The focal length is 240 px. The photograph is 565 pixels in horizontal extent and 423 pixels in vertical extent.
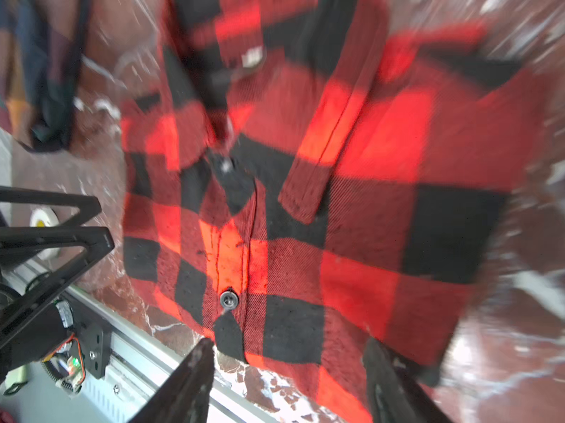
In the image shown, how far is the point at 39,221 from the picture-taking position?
14.65 inches

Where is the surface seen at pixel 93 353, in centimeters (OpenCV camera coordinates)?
(-24.2, 17.1, 30.8)

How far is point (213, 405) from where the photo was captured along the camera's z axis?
22.8cm

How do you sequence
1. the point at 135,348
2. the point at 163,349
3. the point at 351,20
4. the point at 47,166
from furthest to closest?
the point at 47,166 > the point at 135,348 > the point at 163,349 > the point at 351,20

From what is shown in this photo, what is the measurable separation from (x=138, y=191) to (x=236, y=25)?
5.94 inches

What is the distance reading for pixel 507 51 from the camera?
124 millimetres

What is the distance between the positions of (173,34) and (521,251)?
248 mm

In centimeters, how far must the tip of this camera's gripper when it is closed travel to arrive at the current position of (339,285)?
4.6

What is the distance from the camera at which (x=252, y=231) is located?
0.144 m

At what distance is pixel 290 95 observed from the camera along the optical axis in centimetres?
11.4

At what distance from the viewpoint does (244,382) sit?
21.1 cm

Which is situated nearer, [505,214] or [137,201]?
[505,214]

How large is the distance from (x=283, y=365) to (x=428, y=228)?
0.116m

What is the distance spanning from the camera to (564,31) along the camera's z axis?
11.4 cm

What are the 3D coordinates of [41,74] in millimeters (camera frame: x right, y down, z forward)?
(-289, -155, 292)

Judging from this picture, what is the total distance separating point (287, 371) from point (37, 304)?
0.148 meters

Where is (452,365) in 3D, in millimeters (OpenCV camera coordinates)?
(102, 86, 139)

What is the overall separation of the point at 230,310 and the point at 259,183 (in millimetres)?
81

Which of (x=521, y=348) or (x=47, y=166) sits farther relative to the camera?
(x=47, y=166)

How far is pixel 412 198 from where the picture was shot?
105 mm

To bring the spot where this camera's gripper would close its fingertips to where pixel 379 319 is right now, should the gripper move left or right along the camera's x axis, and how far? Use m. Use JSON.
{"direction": "right", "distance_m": 0.047}

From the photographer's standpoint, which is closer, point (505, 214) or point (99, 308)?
point (505, 214)

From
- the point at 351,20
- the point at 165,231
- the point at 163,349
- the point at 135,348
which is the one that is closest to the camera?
the point at 351,20

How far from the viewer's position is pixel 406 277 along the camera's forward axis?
0.353 ft

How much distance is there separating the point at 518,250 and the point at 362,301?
0.292 feet

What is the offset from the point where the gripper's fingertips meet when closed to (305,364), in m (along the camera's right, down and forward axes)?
(0.014, 0.038, 0.053)

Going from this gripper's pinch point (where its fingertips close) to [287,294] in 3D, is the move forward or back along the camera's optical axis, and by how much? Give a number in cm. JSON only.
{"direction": "forward", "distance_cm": 5.2}
